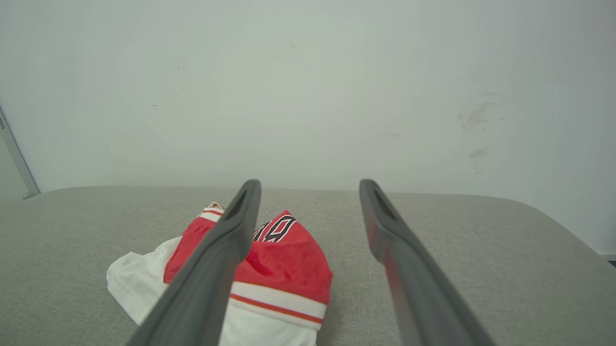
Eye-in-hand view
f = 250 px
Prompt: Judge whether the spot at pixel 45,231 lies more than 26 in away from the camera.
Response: Nope

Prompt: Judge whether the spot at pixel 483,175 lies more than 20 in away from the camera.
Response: Yep

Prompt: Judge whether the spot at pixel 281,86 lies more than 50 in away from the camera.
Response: Nope

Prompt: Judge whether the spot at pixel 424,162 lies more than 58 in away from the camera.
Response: Nope

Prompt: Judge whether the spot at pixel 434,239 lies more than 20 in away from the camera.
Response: Nope

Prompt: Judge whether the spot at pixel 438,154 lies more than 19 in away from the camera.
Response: Yep

